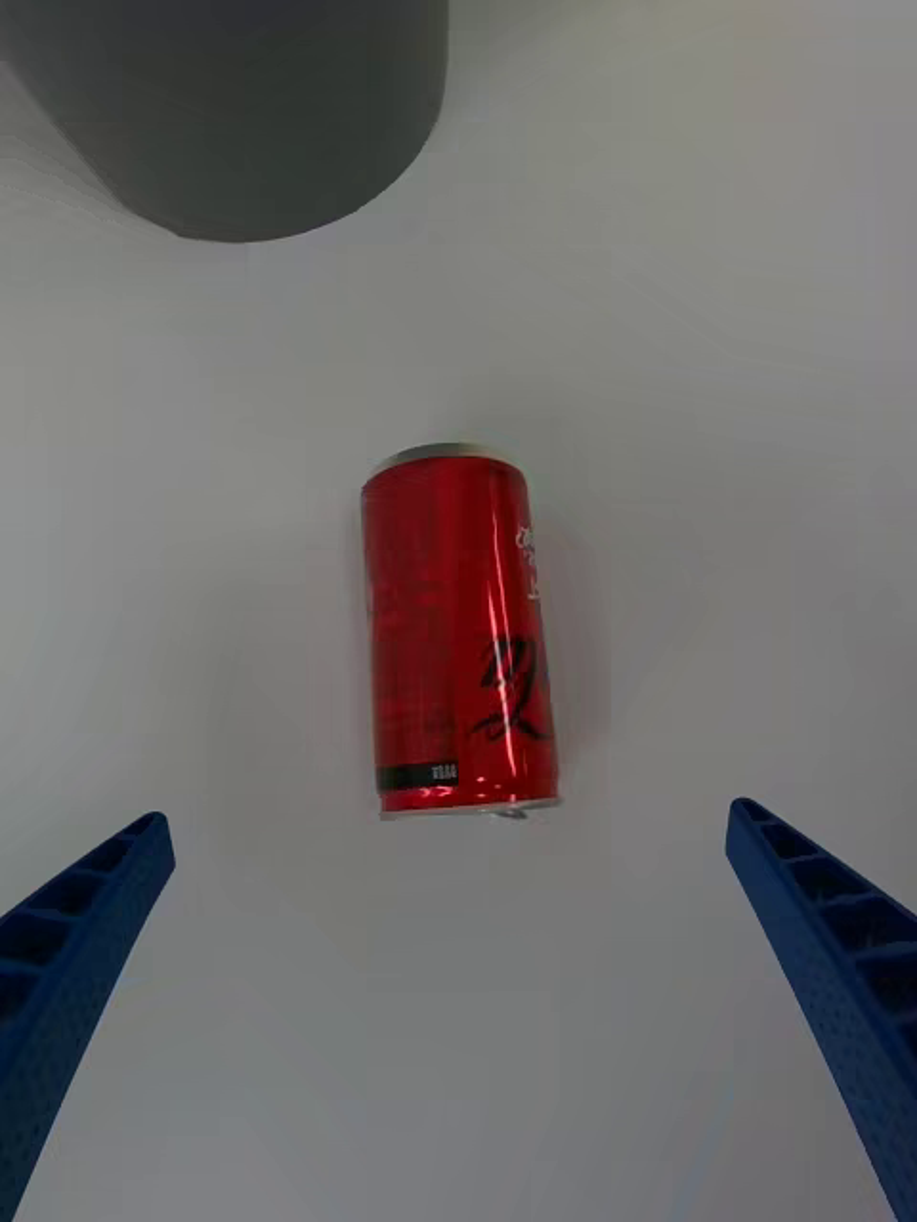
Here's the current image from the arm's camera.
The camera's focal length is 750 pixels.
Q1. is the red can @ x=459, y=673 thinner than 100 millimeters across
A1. yep

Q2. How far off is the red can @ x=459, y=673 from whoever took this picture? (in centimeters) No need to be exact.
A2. 20 centimeters

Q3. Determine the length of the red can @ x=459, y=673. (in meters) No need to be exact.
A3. 0.10 meters

